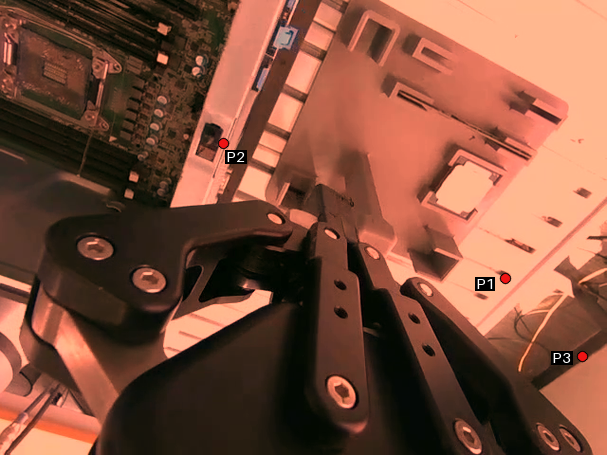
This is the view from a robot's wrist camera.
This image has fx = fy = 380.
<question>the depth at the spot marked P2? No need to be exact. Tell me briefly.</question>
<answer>Around 19 centimeters.</answer>
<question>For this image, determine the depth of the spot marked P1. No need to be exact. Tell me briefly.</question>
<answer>About 44 centimeters.</answer>
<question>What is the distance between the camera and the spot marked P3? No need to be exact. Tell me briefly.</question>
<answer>Close to 162 centimeters.</answer>
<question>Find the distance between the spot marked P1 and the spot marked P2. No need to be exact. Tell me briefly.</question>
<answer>Around 39 centimeters.</answer>
